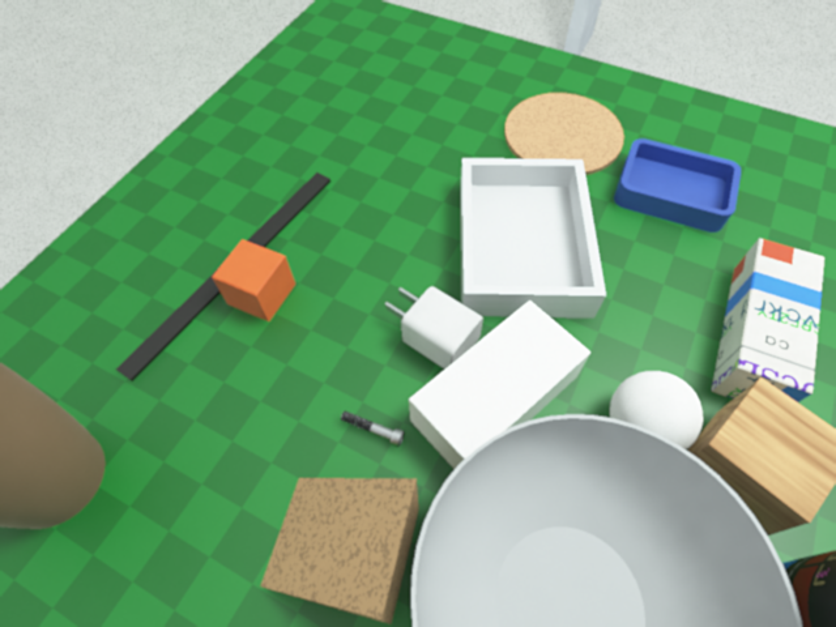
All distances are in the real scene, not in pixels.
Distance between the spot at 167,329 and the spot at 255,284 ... 6.6 cm
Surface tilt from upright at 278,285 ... 0 deg
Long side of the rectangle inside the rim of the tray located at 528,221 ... 9.7 cm
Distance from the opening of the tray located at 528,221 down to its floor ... 2.0 cm
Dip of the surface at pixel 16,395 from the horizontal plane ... 89 deg
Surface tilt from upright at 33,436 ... 2 deg
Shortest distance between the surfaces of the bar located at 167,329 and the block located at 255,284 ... 0.6 cm
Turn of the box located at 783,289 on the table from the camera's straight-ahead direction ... 26 deg
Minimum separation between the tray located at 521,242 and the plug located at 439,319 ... 0.7 cm
